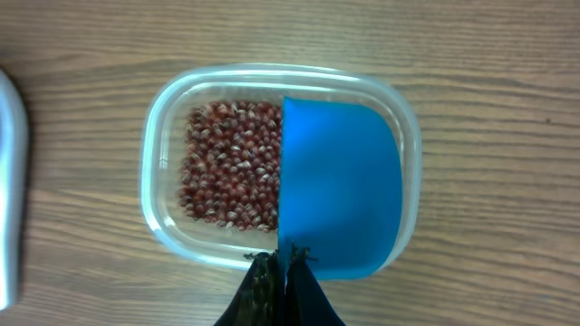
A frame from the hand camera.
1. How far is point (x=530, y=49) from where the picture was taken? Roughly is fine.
About 22 centimeters.
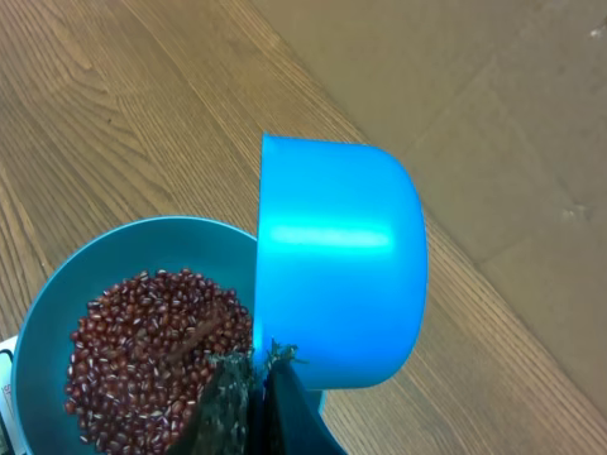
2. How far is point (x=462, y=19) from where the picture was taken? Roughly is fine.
About 38 centimeters.
